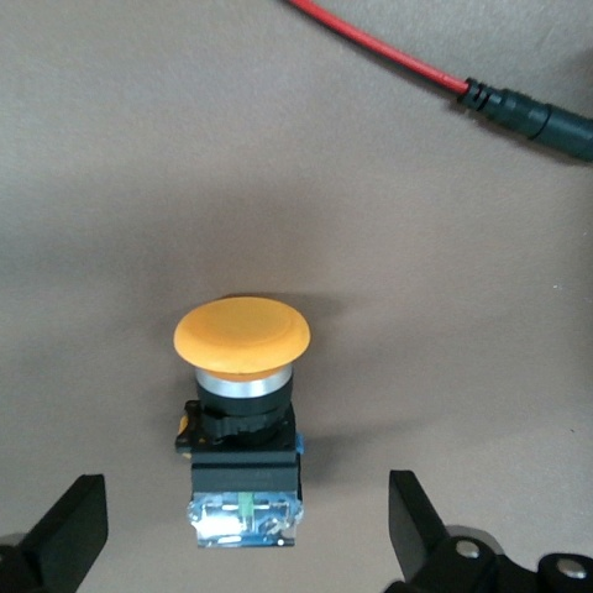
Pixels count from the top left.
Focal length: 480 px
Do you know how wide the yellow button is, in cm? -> The real width of the yellow button is roughly 3.8 cm.
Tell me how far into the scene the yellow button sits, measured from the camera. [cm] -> The camera is separated from the yellow button by 13.3 cm.
